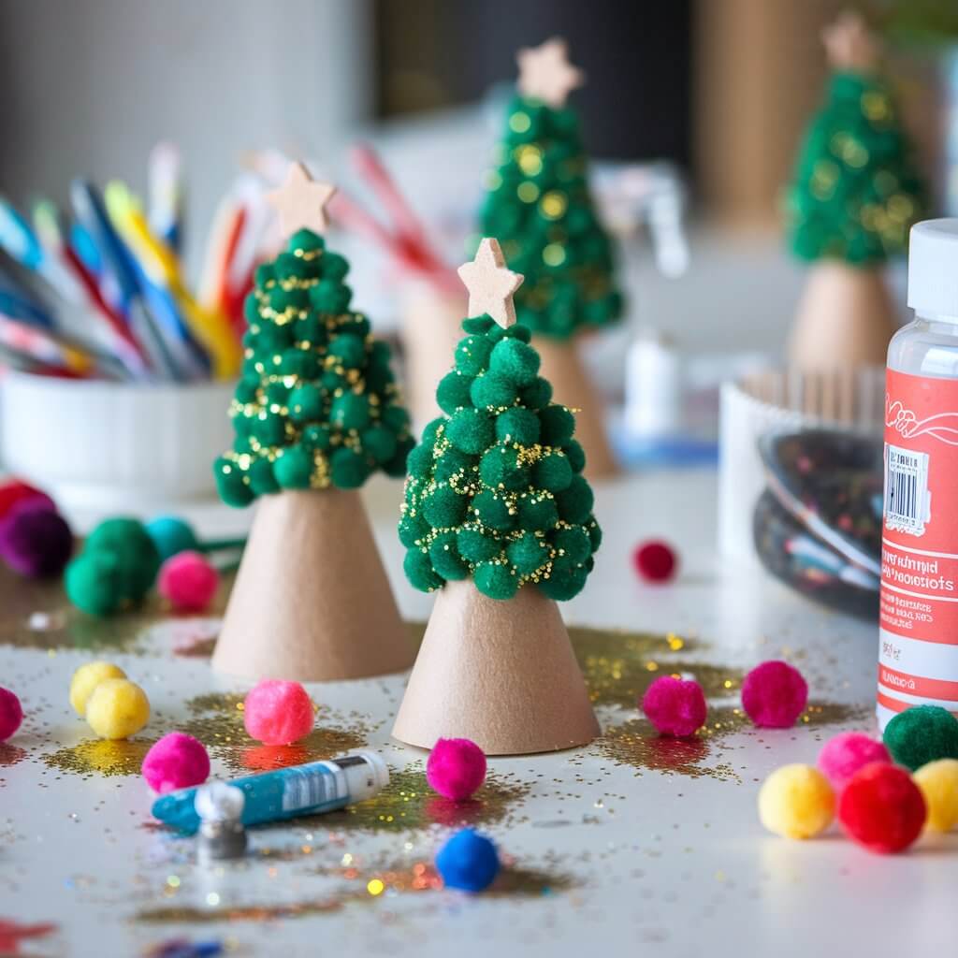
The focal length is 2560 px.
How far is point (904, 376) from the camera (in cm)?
67.3
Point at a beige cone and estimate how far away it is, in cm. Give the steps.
Location: (496, 677)
Endpoints: (417, 659), (588, 701)
Size in the image = √((588 − 417)² + (701 − 659)²) = 176 px
Real size ≈ 4.8 cm
Depth = focal length × real size ÷ size in the image = 2560 × 4.8 ÷ 176 = 69.8 cm
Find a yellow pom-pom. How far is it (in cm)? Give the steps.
Location: (796, 802)
Endpoints: (759, 800), (834, 804)
Size in the image = √((834 − 759)² + (804 − 800)²) = 75 px
Real size ≈ 1.9 cm
Depth = focal length × real size ÷ size in the image = 2560 × 1.9 ÷ 75 = 64.9 cm
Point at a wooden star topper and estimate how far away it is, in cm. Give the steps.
Location: (490, 283)
Endpoints: (481, 242), (504, 328)
Size in the image = √((504 − 481)² + (328 − 242)²) = 89 px
Real size ≈ 2.4 cm
Depth = focal length × real size ÷ size in the image = 2560 × 2.4 ÷ 89 = 69.0 cm
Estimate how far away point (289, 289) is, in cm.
75.5
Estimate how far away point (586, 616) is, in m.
0.83
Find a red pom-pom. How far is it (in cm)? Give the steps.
Location: (882, 807)
Endpoints: (863, 768), (903, 849)
Size in the image = √((903 − 863)² + (849 − 768)²) = 90 px
Real size ≈ 2.2 cm
Depth = focal length × real size ÷ size in the image = 2560 × 2.2 ÷ 90 = 62.6 cm
